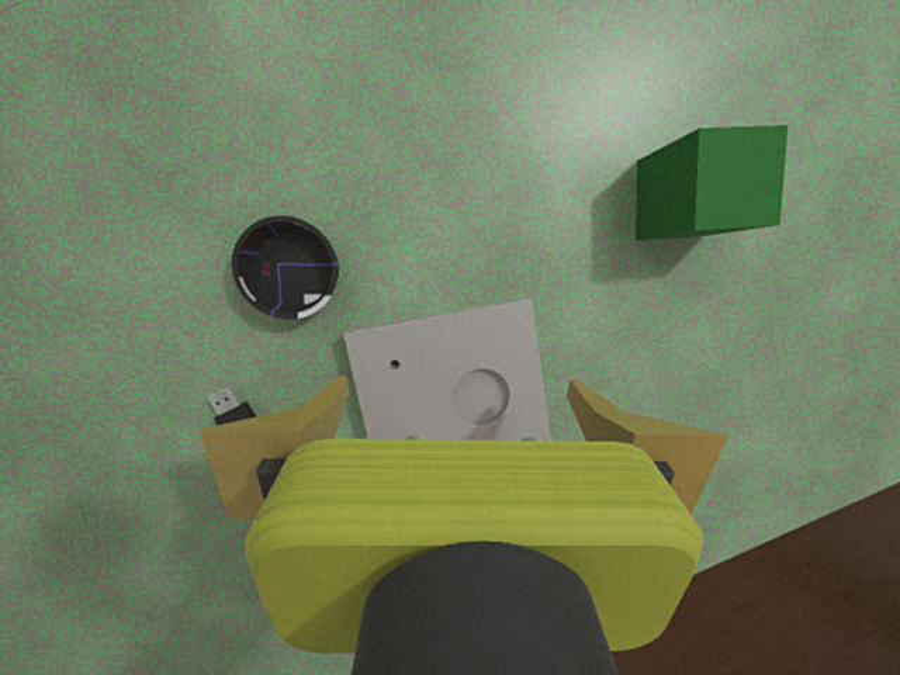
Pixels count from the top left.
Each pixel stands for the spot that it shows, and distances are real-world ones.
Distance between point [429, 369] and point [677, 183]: 0.158 m
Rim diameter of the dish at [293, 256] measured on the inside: 0.046 m
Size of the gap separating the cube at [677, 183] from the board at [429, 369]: 0.075 m
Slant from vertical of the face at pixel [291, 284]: 90°
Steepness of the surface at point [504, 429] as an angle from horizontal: 0°
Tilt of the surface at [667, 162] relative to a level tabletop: 90°
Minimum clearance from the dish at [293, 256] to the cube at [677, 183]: 0.173 m
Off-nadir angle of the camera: 11°
